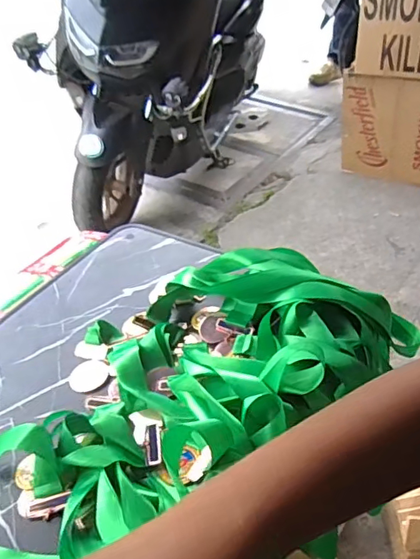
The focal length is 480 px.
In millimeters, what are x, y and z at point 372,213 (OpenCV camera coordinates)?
(646, -262, 1893)

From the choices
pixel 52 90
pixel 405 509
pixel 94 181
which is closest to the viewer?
pixel 405 509

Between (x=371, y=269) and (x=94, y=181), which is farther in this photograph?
(x=94, y=181)

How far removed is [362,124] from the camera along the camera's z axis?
2.057 m

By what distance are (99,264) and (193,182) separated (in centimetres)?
184.8

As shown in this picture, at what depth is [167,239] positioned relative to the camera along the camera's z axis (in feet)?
2.296

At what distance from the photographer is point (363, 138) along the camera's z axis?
208.3 cm

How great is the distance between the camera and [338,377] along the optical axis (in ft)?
1.435

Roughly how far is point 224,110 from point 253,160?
0.266 meters

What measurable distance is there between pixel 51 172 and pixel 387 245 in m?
1.428

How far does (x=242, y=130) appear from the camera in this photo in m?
2.759

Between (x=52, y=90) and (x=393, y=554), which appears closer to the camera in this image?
(x=393, y=554)

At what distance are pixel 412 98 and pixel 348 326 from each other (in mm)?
1691

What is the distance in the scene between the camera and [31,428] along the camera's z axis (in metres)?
0.425

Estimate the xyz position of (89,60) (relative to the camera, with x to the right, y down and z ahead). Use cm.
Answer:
(-35.2, -66.1, 170.1)

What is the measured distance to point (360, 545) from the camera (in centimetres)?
93.6

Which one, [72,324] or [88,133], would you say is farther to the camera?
[88,133]

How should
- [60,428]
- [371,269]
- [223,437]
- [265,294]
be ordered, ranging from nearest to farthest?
1. [223,437]
2. [60,428]
3. [265,294]
4. [371,269]

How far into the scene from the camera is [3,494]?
443 millimetres

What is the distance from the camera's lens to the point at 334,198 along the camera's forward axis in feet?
6.704

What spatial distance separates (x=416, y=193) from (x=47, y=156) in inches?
61.13

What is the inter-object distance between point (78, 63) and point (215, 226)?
2.451 feet

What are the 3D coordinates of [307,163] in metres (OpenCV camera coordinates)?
(0.482, -0.556, 2.402)
